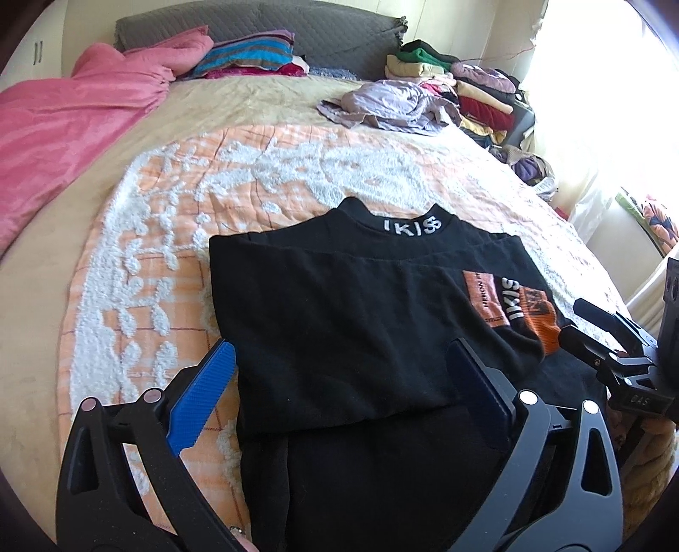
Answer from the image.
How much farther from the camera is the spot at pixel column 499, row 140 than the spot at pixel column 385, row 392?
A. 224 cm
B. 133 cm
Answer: B
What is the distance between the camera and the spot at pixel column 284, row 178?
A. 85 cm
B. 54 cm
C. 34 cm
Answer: C
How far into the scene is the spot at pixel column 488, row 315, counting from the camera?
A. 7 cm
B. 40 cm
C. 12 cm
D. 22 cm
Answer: D
